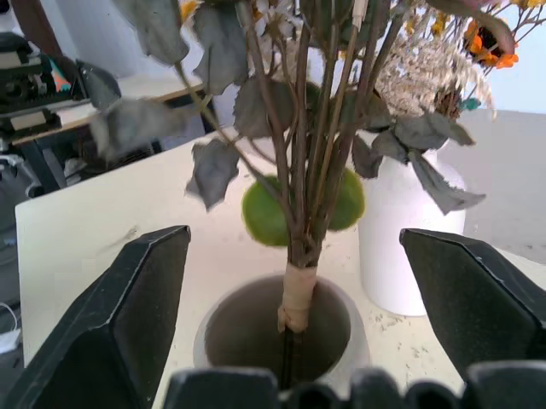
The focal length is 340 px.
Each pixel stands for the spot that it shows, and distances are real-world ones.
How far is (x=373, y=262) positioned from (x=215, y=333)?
0.562 feet

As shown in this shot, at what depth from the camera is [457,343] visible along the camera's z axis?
0.253 ft

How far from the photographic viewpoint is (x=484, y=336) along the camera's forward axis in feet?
0.224

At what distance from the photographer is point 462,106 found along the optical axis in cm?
20.7

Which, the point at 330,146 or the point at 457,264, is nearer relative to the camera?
the point at 457,264

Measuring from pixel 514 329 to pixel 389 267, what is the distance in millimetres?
205

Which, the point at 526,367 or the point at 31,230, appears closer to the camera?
the point at 526,367

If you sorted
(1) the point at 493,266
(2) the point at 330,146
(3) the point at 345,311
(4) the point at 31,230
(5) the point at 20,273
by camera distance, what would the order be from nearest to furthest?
(1) the point at 493,266
(2) the point at 330,146
(3) the point at 345,311
(5) the point at 20,273
(4) the point at 31,230

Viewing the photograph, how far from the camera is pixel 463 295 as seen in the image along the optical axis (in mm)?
74

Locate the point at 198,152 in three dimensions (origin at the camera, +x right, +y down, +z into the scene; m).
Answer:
(-0.031, -0.022, 0.145)

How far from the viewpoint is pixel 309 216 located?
110 millimetres

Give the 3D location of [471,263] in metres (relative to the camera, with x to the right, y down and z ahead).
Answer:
(0.043, 0.013, 0.072)

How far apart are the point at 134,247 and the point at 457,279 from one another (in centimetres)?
7.3

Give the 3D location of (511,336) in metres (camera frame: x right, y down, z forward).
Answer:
(0.044, 0.024, 0.061)

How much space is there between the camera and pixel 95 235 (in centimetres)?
47.6

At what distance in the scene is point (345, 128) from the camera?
104 millimetres

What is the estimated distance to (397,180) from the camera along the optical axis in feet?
0.753

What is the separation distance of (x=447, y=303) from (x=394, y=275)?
0.190 m

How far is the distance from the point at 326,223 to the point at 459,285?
4.5 cm

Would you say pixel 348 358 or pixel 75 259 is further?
pixel 75 259

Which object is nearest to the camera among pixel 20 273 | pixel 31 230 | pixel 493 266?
pixel 493 266

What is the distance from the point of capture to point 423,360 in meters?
0.240

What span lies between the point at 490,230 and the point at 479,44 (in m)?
0.241
